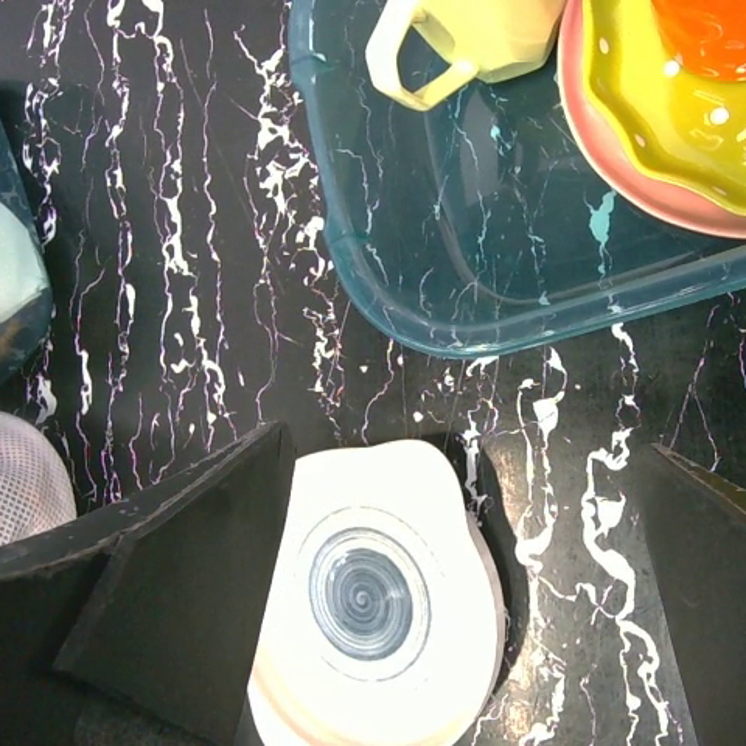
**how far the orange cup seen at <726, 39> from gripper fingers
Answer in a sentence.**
Distance is 215 mm.

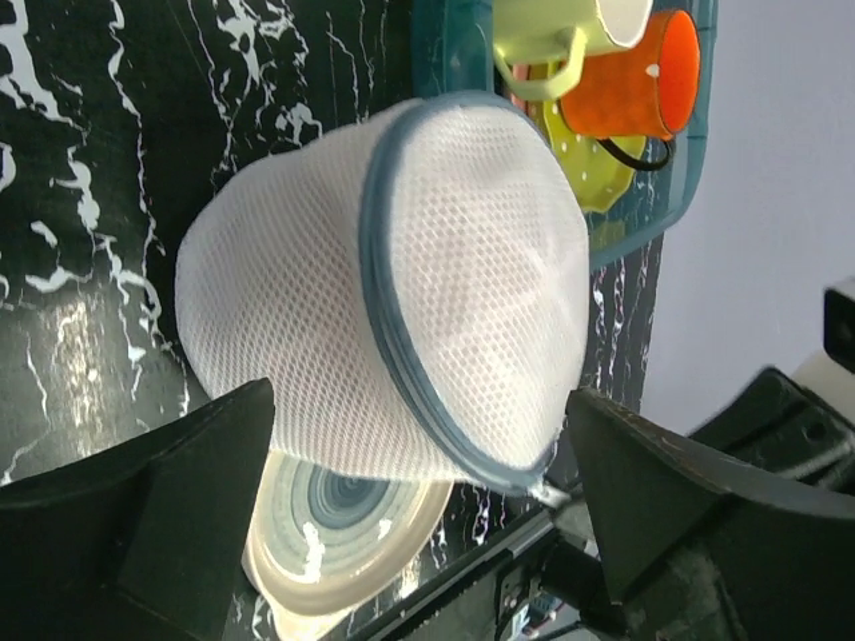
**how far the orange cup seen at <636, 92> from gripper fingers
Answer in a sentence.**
Distance is 342 mm.

